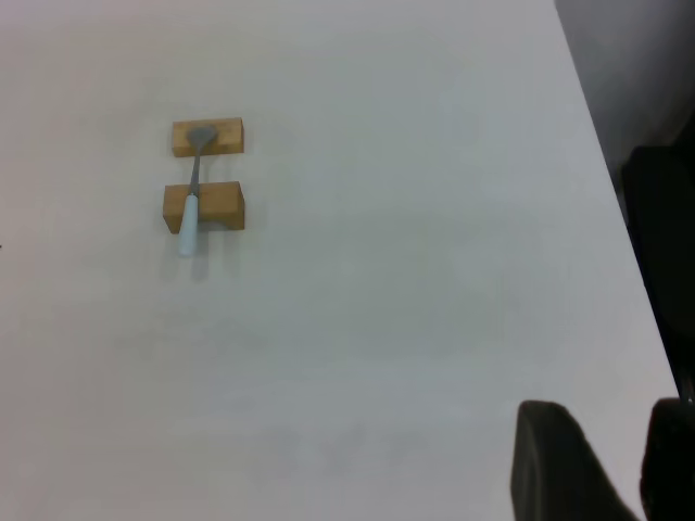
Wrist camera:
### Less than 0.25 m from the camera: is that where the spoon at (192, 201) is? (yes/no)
No.

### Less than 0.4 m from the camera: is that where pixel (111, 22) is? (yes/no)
No.

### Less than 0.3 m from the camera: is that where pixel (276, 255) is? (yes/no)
No.

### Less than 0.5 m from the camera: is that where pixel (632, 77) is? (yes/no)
No.

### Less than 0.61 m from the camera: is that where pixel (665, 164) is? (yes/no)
No.

